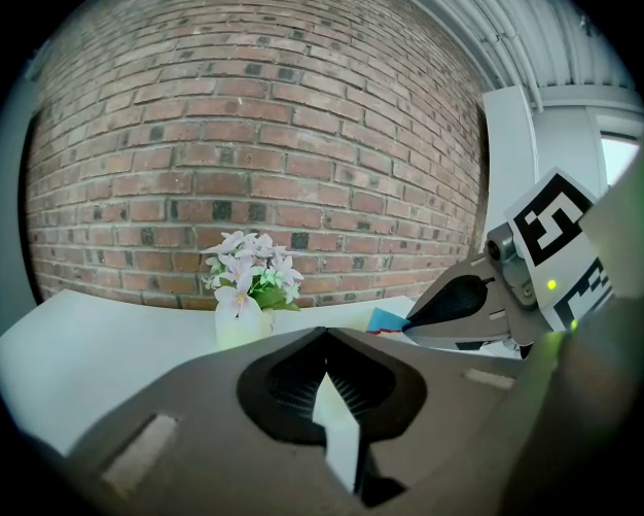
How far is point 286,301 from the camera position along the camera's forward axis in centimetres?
21.8

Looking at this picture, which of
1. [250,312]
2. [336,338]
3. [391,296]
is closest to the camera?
[336,338]

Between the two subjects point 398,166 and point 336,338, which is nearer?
point 336,338

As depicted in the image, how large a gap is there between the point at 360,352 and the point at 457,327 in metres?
0.100

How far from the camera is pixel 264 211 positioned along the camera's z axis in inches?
12.38

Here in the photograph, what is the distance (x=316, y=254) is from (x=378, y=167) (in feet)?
0.948

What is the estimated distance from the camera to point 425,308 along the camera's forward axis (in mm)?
141

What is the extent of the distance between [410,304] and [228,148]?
644 mm

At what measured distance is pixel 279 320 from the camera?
0.330 metres

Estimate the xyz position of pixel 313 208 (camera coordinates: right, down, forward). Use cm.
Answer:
(-2.0, -11.4, 34.7)

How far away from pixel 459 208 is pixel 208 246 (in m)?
0.929

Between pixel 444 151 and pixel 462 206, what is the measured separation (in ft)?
0.903

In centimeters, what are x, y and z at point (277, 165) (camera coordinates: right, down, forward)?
(-9.5, -19.7, 29.3)

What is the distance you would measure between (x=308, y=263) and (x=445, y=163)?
0.647 metres

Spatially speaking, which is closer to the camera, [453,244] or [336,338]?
[336,338]

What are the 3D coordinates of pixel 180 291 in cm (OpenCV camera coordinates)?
(-34.0, 8.4, 29.4)

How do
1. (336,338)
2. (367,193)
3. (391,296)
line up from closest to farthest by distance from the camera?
(336,338)
(367,193)
(391,296)

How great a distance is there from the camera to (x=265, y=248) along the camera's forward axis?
24.1cm

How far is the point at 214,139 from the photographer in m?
0.231

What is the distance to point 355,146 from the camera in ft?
1.090

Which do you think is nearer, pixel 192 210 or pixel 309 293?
pixel 192 210

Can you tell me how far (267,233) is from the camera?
330 mm

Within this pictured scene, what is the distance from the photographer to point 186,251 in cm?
27.8
